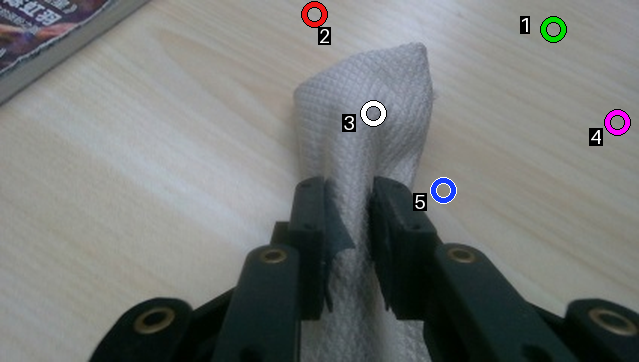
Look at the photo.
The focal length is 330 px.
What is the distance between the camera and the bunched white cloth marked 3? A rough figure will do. It's 11 cm away.
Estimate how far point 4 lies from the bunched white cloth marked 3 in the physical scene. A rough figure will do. About 16 cm, straight-line.
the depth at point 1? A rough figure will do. Maybe 20 cm.
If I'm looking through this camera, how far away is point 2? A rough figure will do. Roughly 18 cm.
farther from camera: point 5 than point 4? no
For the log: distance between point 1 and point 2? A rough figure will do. About 15 cm apart.
